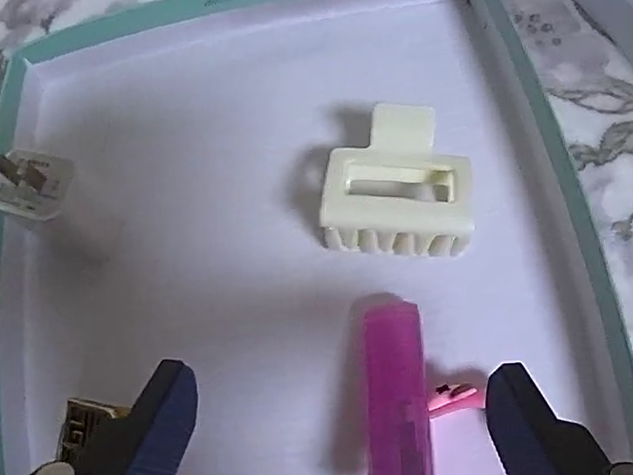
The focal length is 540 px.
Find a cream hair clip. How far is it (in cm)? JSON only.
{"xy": [397, 206], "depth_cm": 17.5}
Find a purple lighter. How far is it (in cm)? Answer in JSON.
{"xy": [397, 433], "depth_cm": 15.4}
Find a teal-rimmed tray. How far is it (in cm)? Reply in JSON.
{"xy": [537, 101], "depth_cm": 19.8}
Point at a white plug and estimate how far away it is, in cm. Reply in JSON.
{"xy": [32, 189], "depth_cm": 17.8}
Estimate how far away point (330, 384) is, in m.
0.186
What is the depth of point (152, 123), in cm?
23.4
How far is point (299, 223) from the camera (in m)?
0.210
